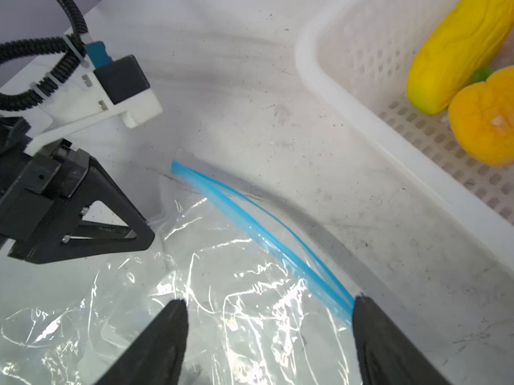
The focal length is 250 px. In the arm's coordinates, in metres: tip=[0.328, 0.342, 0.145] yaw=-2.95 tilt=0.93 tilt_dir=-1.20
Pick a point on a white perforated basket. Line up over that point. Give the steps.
White perforated basket: at (304, 52)
Spot straight below the gripper: (299, 302)
Gap right in the image ~ 0.022 m
Gap up in the image ~ 0.132 m
Image right, in the arm's axes = (cos(yaw), sin(yaw)) = (cos(-2.95), sin(-2.95)) = (-0.982, -0.190)
Image up, in the arm's axes = (-sin(yaw), cos(yaw)) = (0.190, -0.982)
Move = gap right * image right + gap up * image up = 0.022 * (-0.982, -0.190) + 0.132 * (0.190, -0.982) = (0.003, -0.134) m
Target = tip + move = (0.328, 0.342) + (0.003, -0.134) = (0.331, 0.208) m
Distance to move = sqrt(0.003**2 + (-0.134)**2) = 0.134 m
Lined up before the move (within 0.02 m)? 0.134 >= 0.02, so no
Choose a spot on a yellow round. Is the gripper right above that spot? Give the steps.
Yellow round: at (513, 115)
Spot straight below the gripper: (299, 302)
Gap right in the image ~ 0.146 m
Gap up in the image ~ 0.099 m
Image right, in the arm's axes = (cos(yaw), sin(yaw)) = (cos(-2.95), sin(-2.95)) = (-0.982, -0.190)
Image up, in the arm's axes = (-sin(yaw), cos(yaw)) = (0.190, -0.982)
Move = gap right * image right + gap up * image up = 0.146 * (-0.982, -0.190) + 0.099 * (0.190, -0.982) = (-0.125, -0.125) m
Target = tip + move = (0.328, 0.342) + (-0.125, -0.125) = (0.203, 0.217) m
Distance to move = sqrt((-0.125)**2 + (-0.125)**2) = 0.177 m
Lined up (within 0.02 m)? 0.177 >= 0.02, so no
